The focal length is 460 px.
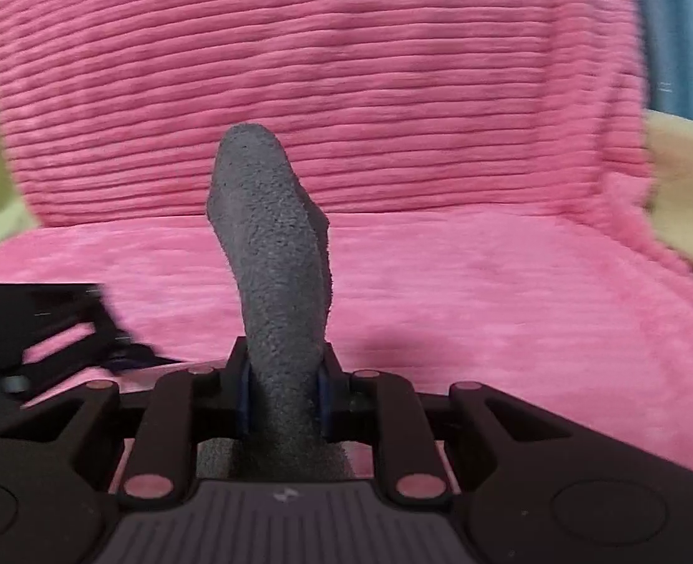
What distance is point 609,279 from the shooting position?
1.213ft

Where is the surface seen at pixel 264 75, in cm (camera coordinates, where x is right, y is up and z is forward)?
(-8.2, 21.3, 44.2)

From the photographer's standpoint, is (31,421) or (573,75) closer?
(31,421)

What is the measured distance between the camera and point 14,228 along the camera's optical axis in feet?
1.75

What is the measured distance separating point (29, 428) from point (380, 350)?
0.813 feet

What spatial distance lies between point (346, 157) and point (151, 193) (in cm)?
22.4

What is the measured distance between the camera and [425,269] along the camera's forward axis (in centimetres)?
40.3

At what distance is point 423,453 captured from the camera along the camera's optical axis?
0.233 ft

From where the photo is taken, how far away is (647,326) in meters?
0.30

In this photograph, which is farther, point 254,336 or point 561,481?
point 254,336

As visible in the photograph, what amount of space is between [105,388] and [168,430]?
2.1 cm

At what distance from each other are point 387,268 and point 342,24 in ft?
0.84

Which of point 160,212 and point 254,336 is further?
point 160,212

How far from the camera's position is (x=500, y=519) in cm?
5.4

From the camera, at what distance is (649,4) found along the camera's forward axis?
44.1cm

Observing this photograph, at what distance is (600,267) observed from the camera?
15.34 inches

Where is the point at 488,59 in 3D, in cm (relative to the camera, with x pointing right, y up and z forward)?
(16.4, 24.2, 45.7)
